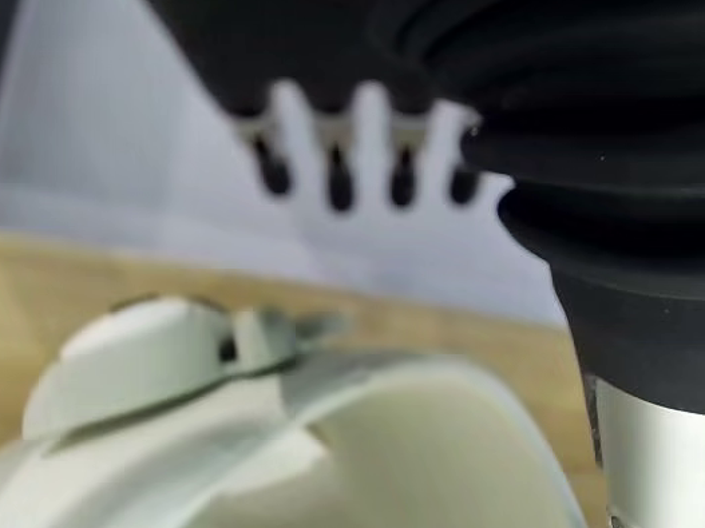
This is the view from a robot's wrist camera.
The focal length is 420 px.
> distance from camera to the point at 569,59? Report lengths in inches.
2.3 in
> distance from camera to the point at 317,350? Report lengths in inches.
5.7 in
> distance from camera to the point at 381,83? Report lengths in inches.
4.1 in
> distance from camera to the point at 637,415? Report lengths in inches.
3.6 in
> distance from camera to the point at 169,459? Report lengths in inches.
3.9 in
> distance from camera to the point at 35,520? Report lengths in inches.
3.7 in
